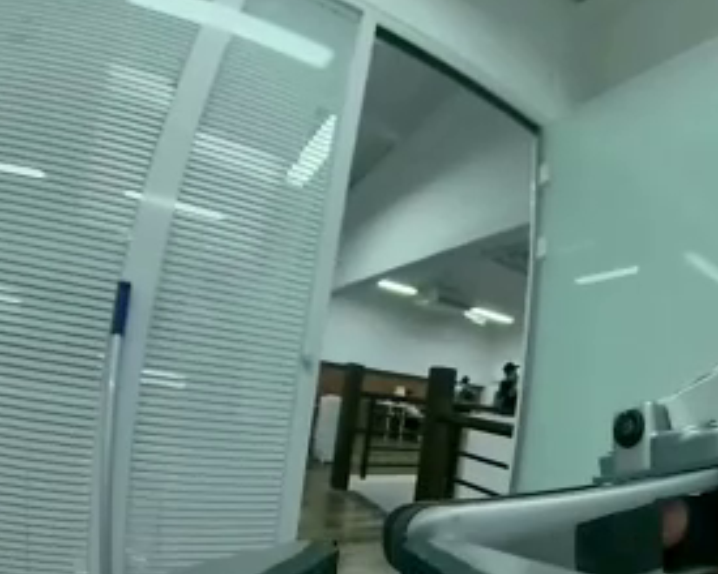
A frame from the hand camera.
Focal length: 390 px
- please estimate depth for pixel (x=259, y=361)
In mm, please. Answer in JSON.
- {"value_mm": 1007}
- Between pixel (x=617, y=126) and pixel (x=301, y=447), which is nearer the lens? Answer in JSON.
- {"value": "pixel (x=301, y=447)"}
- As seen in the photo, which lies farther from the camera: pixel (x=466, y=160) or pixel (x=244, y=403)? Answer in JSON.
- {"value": "pixel (x=466, y=160)"}
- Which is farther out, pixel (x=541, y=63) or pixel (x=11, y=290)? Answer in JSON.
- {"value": "pixel (x=541, y=63)"}
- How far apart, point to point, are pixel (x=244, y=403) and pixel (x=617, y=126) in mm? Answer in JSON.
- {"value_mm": 1664}
